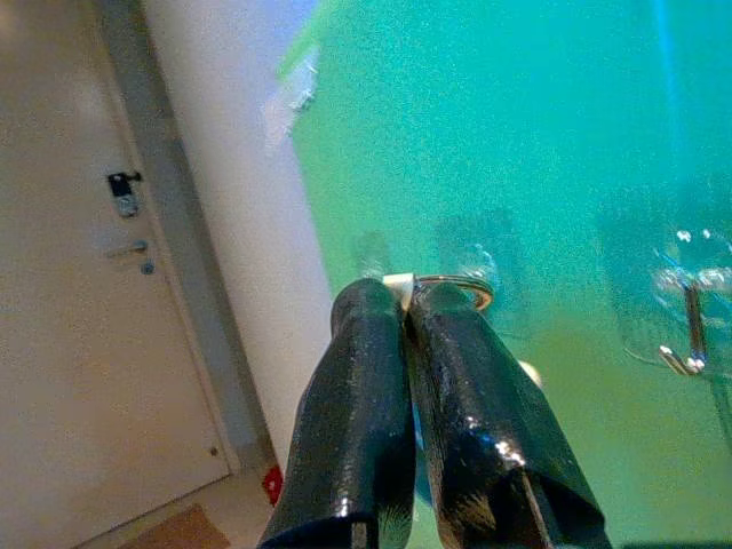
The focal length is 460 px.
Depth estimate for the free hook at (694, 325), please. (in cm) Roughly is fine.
12 cm
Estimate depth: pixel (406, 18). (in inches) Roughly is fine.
8 in
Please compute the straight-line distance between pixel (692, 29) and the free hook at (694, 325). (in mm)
73 mm
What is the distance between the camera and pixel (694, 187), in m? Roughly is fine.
0.11 m
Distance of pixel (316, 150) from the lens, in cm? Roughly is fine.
33 cm
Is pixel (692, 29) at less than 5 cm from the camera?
nope
